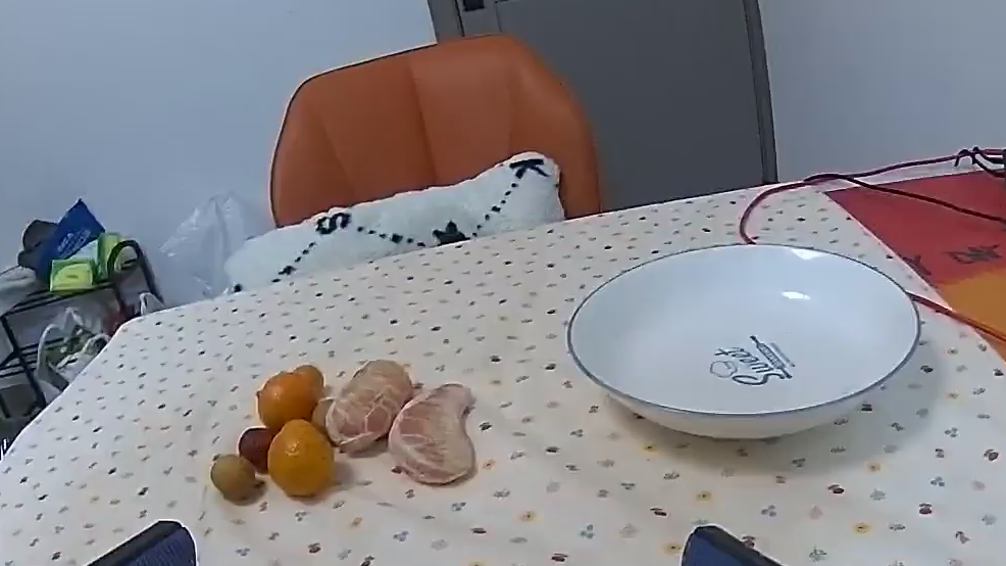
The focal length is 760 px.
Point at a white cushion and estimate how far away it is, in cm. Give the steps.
Location: (512, 196)
Endpoints: (231, 256), (558, 183)
Span in the image = √((558 - 231)² + (256 - 183)²) = 335 px
Actual span ≈ 46.5 cm
Distance from the camera = focal length · actual span / span in the image = 760 · 46.5 / 335 = 105.5 cm
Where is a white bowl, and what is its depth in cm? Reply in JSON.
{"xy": [733, 339], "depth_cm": 44.9}
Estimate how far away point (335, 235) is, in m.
1.011
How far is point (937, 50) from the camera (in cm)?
102.0
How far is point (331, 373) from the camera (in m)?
0.550
